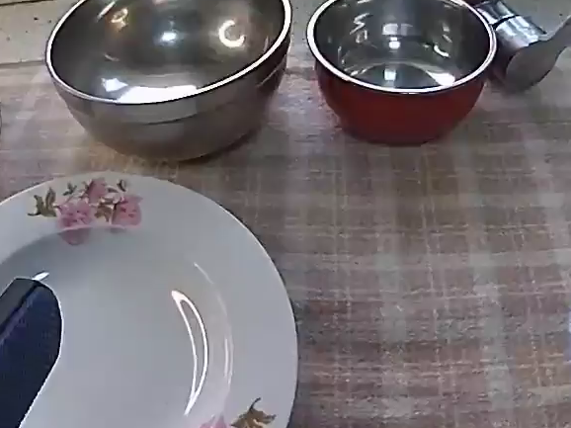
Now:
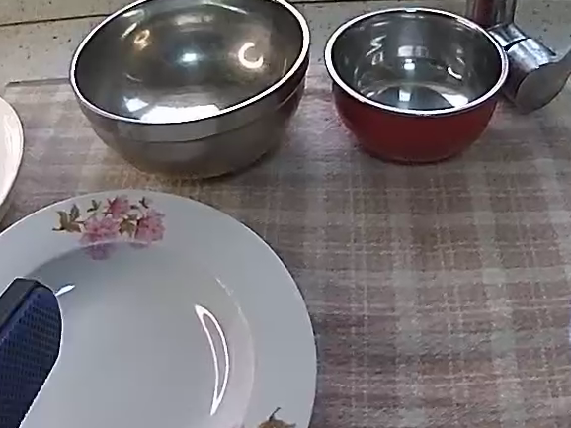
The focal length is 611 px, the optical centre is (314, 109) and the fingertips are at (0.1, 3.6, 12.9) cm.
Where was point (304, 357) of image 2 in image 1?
[285, 345]
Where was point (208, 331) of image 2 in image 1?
[187, 318]
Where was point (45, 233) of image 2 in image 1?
[21, 218]
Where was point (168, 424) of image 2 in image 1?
[146, 417]
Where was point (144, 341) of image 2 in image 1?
[121, 331]
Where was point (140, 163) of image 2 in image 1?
[118, 145]
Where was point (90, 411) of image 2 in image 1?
[67, 404]
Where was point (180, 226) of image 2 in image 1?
[157, 210]
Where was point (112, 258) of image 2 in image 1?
[88, 243]
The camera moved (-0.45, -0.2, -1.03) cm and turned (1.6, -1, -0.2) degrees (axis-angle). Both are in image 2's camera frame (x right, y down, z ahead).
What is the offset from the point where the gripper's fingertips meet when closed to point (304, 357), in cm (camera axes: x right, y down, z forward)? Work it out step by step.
Match in image 1: (285, 345)
Lens distortion: too large to triangulate
Depth by eye ≈ 25.8 cm
Right of the camera ≈ -0.4 cm
Down from the camera ≈ 11.1 cm
From the fingertips = (right, down, depth) - fingertips = (-0.4, 11.1, 25.8) - (0.1, 3.6, 12.9) = (-0.5, 7.5, 12.9) cm
Between the fingers? no
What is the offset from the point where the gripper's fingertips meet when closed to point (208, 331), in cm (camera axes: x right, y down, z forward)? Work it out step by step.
Match in image 1: (187, 318)
Lens distortion: too large to triangulate
Depth by eye ≈ 28.4 cm
Right of the camera ≈ -5.2 cm
Down from the camera ≈ 11.0 cm
From the fingertips = (right, down, depth) - fingertips = (-5.2, 11.0, 28.4) - (0.1, 3.6, 12.9) = (-5.3, 7.4, 15.5) cm
Between the fingers? no
